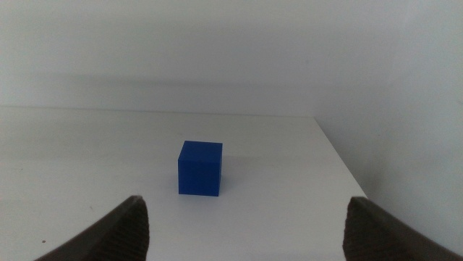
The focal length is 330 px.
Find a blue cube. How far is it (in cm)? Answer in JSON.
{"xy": [200, 159], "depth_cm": 39.7}
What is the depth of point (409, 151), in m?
0.576
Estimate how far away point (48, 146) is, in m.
0.494
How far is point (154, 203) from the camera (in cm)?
39.4
